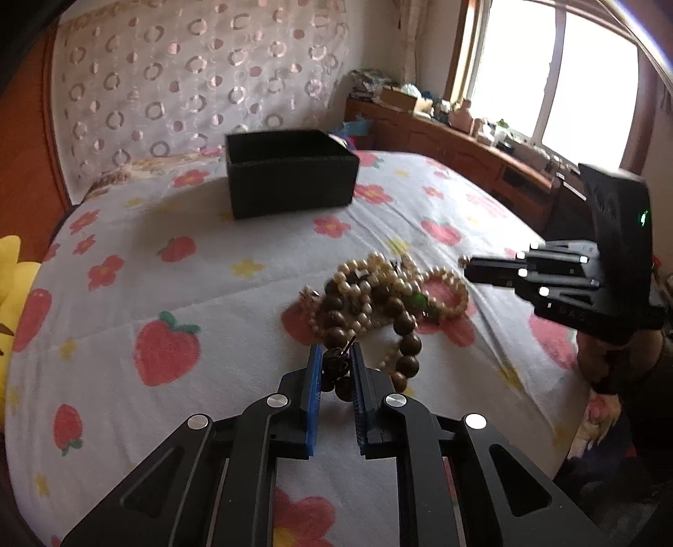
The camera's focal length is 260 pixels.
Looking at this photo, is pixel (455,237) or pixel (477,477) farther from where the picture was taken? pixel (455,237)
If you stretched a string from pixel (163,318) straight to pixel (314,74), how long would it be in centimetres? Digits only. 220.2
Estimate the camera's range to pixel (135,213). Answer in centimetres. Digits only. 22.4
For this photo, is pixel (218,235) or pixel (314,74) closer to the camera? pixel (218,235)
